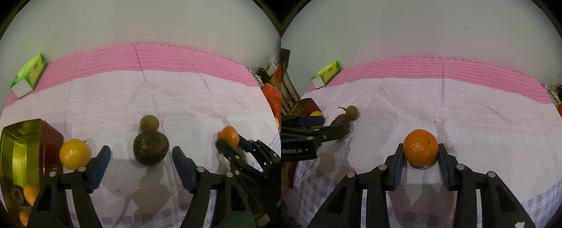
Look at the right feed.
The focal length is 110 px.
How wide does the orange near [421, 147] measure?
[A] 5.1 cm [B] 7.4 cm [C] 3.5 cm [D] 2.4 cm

C

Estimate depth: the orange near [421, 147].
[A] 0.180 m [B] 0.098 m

B

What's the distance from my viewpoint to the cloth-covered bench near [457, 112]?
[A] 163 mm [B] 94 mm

A

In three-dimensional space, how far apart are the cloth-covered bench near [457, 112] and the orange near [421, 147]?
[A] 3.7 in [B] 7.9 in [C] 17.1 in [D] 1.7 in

A

